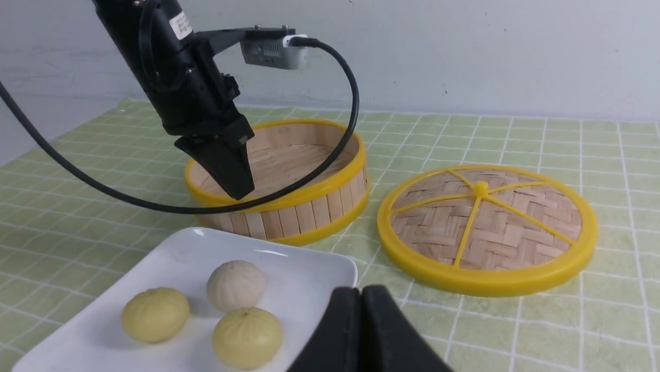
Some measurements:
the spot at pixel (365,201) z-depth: 23.4in
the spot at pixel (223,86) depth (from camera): 15.7in
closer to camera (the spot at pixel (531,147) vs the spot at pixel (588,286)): the spot at pixel (588,286)
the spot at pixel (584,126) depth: 28.5in
